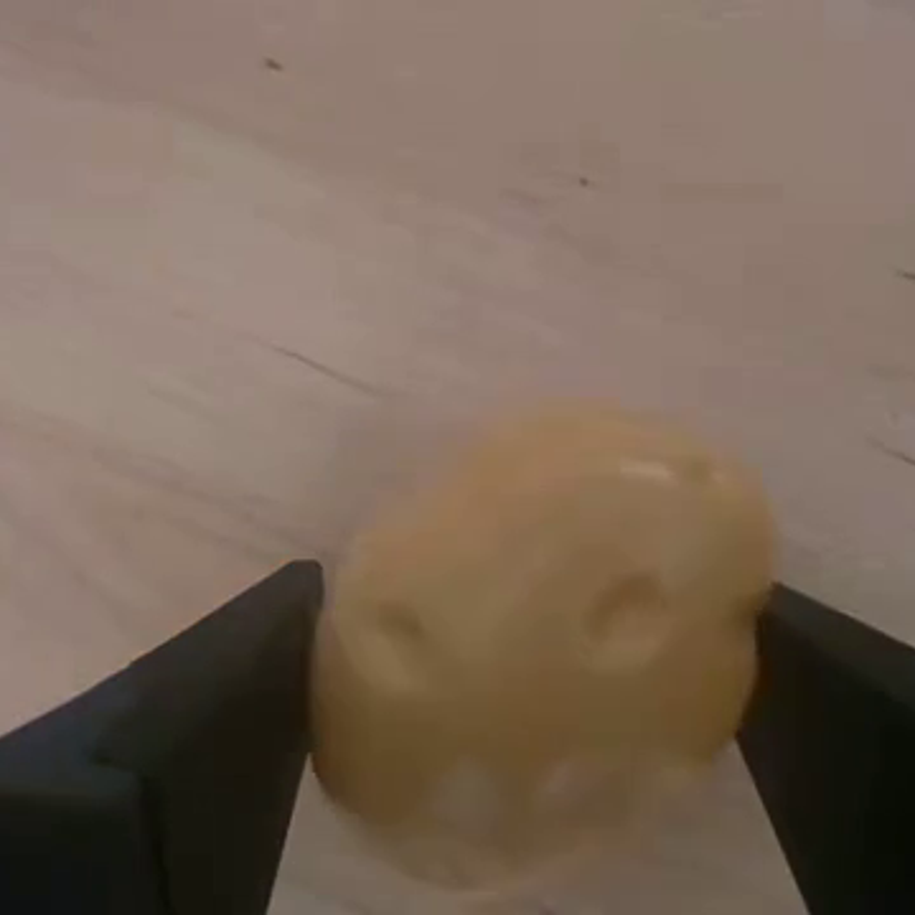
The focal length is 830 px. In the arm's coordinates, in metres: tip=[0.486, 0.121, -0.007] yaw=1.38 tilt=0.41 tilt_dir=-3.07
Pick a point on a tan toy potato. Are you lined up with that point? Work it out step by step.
Tan toy potato: pixel (540, 623)
Spot straight below the gripper: (537, 596)
Offset right in the image ≈ 0.001 m
Offset up in the image ≈ 0.001 m
Image right, in the arm's axes = (cos(yaw), sin(yaw)) = (cos(1.38), sin(1.38)) = (0.190, 0.982)
Image up, in the arm's axes = (-sin(yaw), cos(yaw)) = (-0.982, 0.190)
Move = offset right × image right + offset up × image up = 0.001 × (0.190, 0.982) + 0.001 × (-0.982, 0.190) = (-0.001, 0.001) m
New position = tip + move = (0.486, 0.121) + (-0.001, 0.001) = (0.485, 0.122) m
Length of the move = √((-0.001)² + 0.001²) = 0.001 m
Lined up (within 0.02 m)? 0.001 < 0.02, so yes
